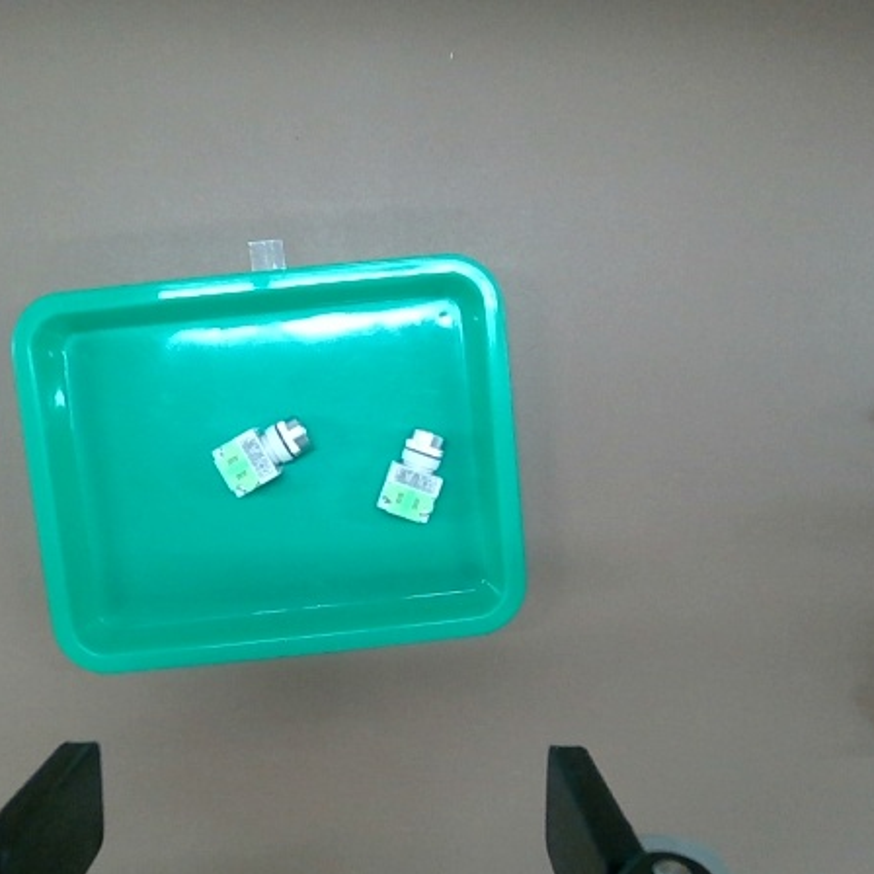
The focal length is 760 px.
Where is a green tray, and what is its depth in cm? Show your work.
Pixel: (170, 570)
Endpoints: (32, 487), (514, 440)
Apparent size = √((514 - 32)² + (487 - 440)²) = 484 px
True size ≈ 33.1 cm
Distance from the camera = focal length × true size / apparent size = 760 × 33.1 / 484 = 52.0 cm
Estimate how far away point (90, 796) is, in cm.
14.5
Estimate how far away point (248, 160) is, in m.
0.525
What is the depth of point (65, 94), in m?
0.516
